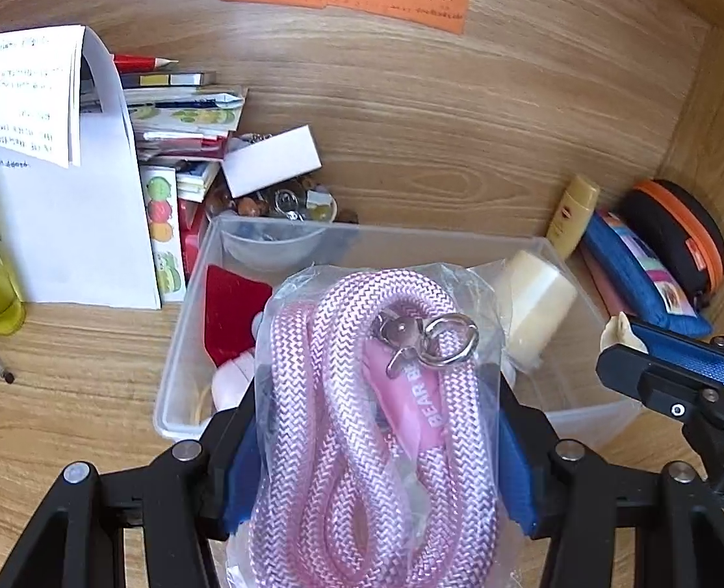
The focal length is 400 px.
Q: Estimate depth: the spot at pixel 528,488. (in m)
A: Somewhere near 0.072 m.
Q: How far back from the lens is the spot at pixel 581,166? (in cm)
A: 39.5 cm.
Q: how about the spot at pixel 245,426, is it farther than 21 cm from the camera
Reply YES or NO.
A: NO
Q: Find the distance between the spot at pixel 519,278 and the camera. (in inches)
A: The camera is 9.6 in from the spot at pixel 519,278.
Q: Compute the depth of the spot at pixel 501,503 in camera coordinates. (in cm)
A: I'd say 8.5 cm.
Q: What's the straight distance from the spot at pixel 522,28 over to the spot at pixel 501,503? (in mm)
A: Estimated: 376 mm.
